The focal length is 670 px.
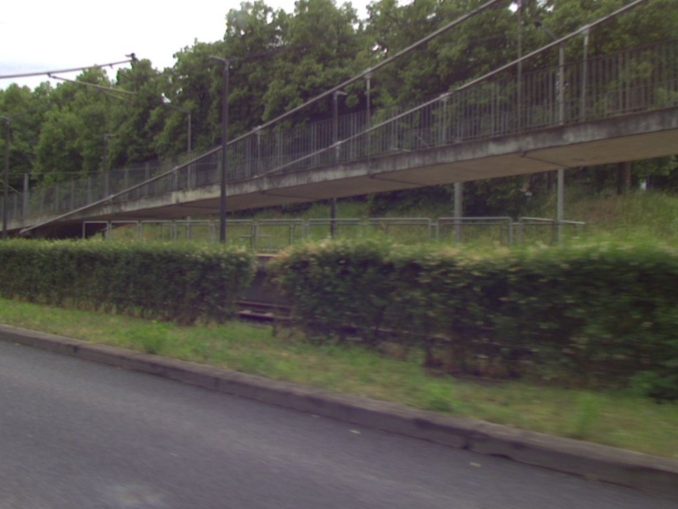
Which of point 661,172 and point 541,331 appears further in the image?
point 661,172

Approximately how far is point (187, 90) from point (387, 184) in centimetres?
4298

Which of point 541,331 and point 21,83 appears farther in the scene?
point 21,83

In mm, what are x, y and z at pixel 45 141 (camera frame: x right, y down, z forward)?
(-32315, -12009, 70781)

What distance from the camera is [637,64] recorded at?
3338 centimetres

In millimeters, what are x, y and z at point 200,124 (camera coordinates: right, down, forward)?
(-11943, -10914, 56382)

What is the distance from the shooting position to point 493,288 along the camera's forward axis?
6712 millimetres

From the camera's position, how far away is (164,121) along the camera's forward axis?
64024 mm

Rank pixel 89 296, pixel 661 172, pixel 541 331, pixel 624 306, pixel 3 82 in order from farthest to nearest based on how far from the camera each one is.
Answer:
pixel 661 172
pixel 3 82
pixel 89 296
pixel 541 331
pixel 624 306

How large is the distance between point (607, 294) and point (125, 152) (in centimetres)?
5804

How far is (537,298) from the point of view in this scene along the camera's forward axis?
6.53 metres

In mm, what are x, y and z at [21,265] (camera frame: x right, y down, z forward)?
(-6370, 233, 12985)

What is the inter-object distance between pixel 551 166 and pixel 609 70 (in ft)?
79.5

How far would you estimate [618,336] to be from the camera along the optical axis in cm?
609

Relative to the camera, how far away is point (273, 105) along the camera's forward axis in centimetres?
4721

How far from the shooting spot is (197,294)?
973 cm

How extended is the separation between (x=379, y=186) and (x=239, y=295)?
8.60 m

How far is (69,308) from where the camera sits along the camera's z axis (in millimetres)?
11894

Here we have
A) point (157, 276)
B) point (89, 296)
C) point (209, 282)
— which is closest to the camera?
point (209, 282)

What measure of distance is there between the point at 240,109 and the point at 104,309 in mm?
41882

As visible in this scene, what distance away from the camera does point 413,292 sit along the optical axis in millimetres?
7578

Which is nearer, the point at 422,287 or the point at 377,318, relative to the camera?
the point at 422,287

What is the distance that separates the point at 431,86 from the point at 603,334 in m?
37.2
